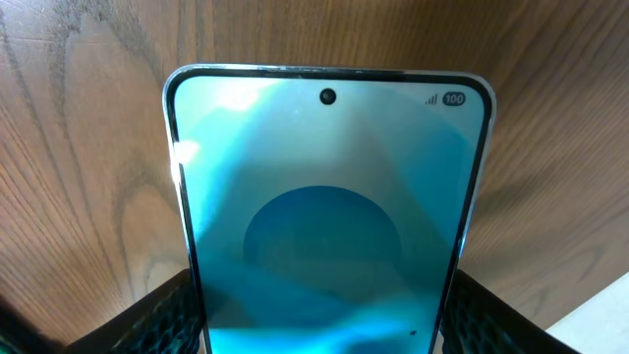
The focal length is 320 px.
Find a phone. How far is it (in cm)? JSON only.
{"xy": [326, 155], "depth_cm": 7.2}
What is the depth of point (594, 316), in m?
0.473
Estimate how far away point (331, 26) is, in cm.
16.7
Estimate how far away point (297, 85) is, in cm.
6.7
